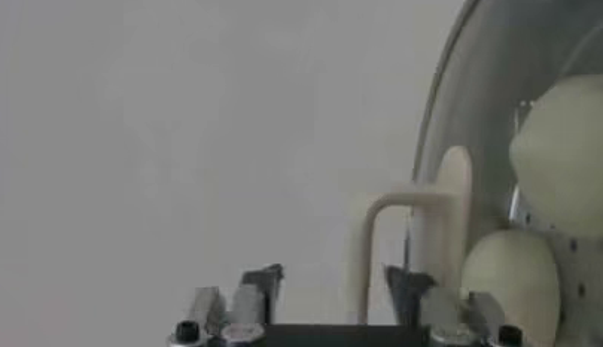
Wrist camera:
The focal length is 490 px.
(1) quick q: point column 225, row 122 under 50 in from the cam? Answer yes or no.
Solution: yes
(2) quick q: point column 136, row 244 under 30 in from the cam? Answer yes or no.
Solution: yes
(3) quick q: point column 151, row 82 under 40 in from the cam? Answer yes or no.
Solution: yes
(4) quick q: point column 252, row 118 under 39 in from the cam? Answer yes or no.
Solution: yes
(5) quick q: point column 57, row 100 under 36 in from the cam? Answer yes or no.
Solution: yes
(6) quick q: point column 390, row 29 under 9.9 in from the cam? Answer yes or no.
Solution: no
